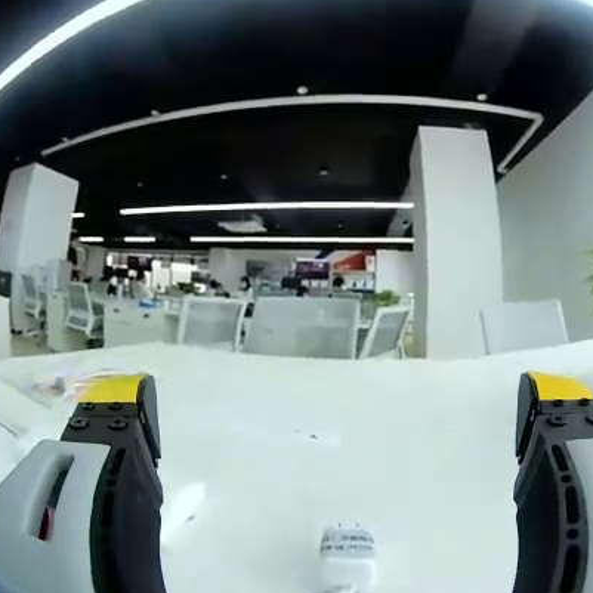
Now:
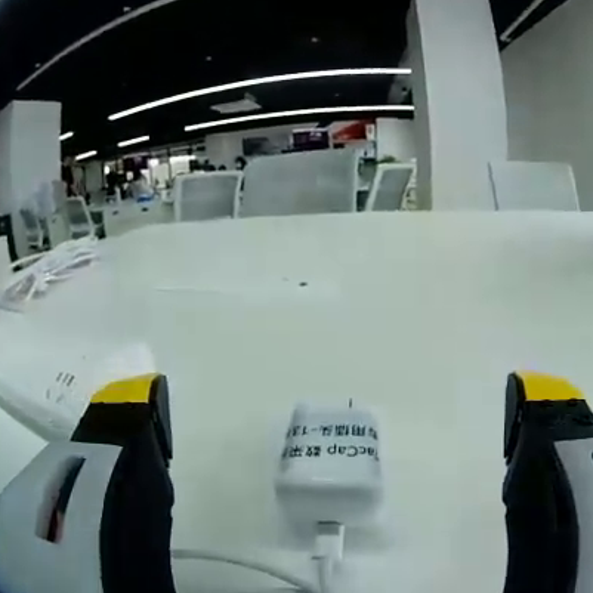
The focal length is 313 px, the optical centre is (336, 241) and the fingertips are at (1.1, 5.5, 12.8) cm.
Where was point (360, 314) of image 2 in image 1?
[362, 461]
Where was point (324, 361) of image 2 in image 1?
[334, 497]
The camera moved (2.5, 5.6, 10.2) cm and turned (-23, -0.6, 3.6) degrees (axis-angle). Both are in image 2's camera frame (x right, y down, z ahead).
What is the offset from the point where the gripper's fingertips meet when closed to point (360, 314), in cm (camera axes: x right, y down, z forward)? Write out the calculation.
Match in image 1: (362, 461)
Lens distortion: too large to triangulate
Depth by eye ~ 30.6 cm
Right of the camera = (x - centre x) * depth / focal length = (360 - 336) * 30.6 / 313 = 2.3 cm
Down from the camera = (y - centre y) * depth / focal length = (314 - 241) * 30.6 / 313 = 7.1 cm
Offset = (right, down, depth) - fingertips = (2.3, 7.1, 30.6) - (1.1, 5.5, 12.8) = (1.2, 1.6, 17.8) cm
Between the fingers? no
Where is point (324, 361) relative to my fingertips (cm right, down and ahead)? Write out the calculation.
Match in image 1: (334, 497)
Lens distortion: too large to triangulate
Depth by eye ~ 22.8 cm
Right of the camera ~ -0.9 cm
Down from the camera ~ 9.2 cm
Offset = (right, down, depth) - fingertips = (-0.9, 9.2, 22.8) - (1.1, 5.5, 12.8) = (-2.0, 3.7, 10.0) cm
Between the fingers? no
